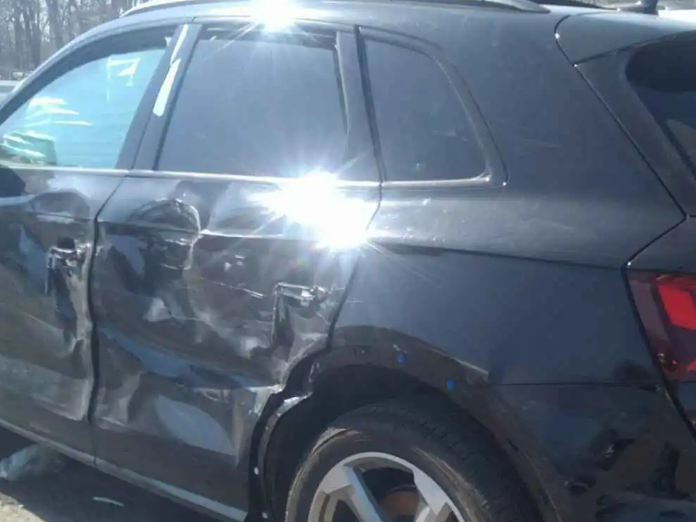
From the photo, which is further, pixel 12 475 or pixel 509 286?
pixel 12 475

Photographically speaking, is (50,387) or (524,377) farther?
(50,387)

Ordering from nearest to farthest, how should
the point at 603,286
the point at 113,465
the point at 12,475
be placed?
the point at 603,286 < the point at 113,465 < the point at 12,475

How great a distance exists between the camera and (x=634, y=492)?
2.19 metres

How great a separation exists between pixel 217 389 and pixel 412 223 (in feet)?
2.86

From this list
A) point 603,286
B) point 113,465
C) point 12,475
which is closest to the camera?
point 603,286

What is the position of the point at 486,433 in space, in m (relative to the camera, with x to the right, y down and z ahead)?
(0.33, 0.41, 2.49)

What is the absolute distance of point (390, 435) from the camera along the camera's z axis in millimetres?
2614

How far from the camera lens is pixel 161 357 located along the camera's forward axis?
335 cm

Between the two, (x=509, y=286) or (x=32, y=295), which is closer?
(x=509, y=286)

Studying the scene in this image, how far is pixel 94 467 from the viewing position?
3756mm

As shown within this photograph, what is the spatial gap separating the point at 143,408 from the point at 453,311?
136 centimetres

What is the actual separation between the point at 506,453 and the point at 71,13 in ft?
146

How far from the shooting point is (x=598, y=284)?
7.41 ft

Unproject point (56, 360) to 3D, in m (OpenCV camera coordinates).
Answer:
(-1.02, 0.35, 3.82)

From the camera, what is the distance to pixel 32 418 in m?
3.99

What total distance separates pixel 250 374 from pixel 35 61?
151 feet

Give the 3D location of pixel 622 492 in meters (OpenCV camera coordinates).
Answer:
(0.58, 0.49, 2.21)

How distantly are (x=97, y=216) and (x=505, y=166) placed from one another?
1565mm

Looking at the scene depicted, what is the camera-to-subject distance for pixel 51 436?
3.92 meters

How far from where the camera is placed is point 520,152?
2.56 m

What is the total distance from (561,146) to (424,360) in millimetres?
598

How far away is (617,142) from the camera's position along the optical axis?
2.43 metres
